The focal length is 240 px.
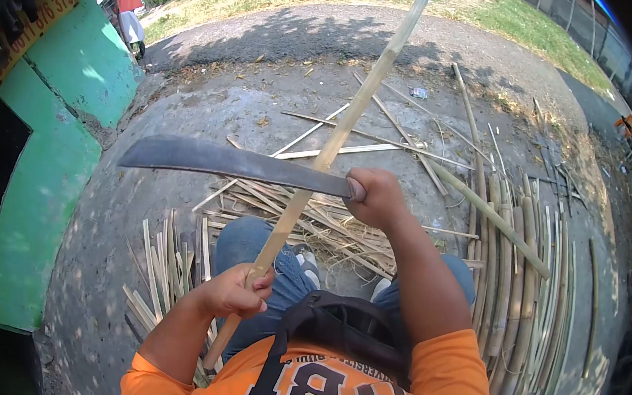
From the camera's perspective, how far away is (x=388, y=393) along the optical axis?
0.702ft

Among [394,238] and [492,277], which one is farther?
[492,277]

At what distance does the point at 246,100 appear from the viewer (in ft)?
4.20

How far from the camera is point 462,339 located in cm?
24.8

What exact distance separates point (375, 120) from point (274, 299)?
0.99 metres

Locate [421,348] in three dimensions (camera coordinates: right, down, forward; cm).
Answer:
(16.7, 22.6, 28.3)

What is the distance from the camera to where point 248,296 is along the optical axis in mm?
285

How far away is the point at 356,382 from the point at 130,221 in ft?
3.88

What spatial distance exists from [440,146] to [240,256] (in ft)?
3.37

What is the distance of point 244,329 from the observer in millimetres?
383

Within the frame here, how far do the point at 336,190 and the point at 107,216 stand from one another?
1.30 meters

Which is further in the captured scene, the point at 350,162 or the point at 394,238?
the point at 350,162

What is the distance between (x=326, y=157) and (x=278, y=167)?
0.08 meters

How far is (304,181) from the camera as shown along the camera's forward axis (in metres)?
0.28

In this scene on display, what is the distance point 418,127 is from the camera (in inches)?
43.20

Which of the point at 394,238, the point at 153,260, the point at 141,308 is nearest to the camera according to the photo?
the point at 394,238

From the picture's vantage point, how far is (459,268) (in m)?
0.37

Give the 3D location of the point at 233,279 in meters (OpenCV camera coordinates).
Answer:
(-0.113, 0.112, 0.297)

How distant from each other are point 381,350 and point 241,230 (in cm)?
34.9

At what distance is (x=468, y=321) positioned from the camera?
0.955 ft

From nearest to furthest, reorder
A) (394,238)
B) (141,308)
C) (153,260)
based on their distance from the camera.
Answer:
1. (394,238)
2. (141,308)
3. (153,260)

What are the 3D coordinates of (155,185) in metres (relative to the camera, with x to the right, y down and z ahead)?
(-0.821, -0.078, 1.018)
